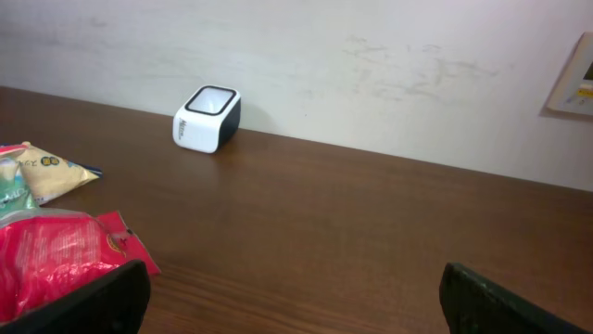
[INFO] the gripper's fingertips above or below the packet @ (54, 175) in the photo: below
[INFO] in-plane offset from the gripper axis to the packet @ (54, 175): left by 29.8 centimetres, down by 9.3 centimetres
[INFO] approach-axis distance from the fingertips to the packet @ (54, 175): 25.6 centimetres
